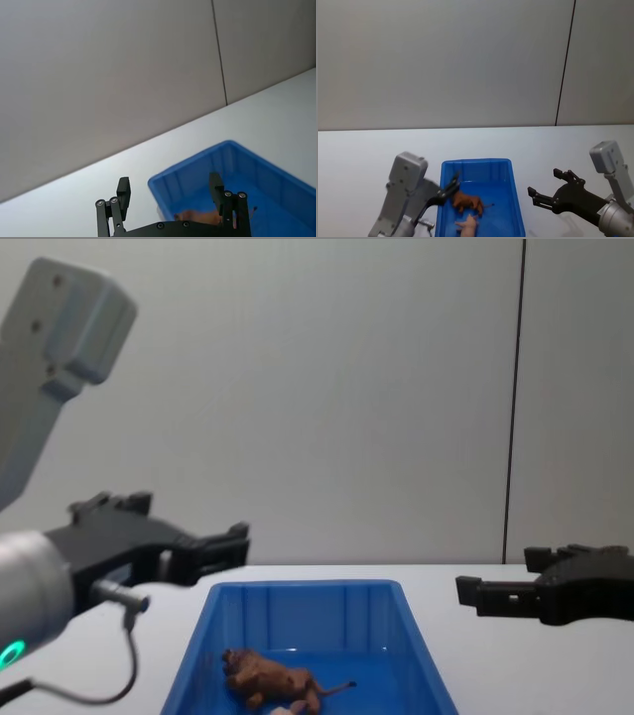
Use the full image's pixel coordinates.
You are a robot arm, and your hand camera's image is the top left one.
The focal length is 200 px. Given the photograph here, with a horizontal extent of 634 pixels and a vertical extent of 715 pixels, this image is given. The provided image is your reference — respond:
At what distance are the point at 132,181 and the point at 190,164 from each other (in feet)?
0.535

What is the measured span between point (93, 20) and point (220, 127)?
427mm

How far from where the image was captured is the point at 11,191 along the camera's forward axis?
1.593 ft

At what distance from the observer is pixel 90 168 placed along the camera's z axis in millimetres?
522

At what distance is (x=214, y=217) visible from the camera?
0.280 metres

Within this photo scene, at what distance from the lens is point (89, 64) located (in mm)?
477

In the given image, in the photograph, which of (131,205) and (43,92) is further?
(43,92)

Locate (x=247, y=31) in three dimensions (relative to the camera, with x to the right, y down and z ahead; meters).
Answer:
(0.282, -0.265, 0.610)

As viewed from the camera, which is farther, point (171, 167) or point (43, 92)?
point (43, 92)

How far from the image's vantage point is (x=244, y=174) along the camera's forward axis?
1.145 ft

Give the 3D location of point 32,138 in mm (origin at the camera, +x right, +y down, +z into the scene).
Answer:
(-307, 55, 470)

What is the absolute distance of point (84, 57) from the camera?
46.8cm

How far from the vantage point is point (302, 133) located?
1.437 ft

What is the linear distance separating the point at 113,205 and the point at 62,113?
39.4cm

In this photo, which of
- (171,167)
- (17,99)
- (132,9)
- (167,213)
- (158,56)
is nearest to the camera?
(167,213)

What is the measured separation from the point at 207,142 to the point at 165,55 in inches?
10.25

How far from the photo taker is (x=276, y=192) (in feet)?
0.940

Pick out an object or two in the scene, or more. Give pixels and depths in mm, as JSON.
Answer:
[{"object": "box", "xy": [187, 165], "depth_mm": 334}]
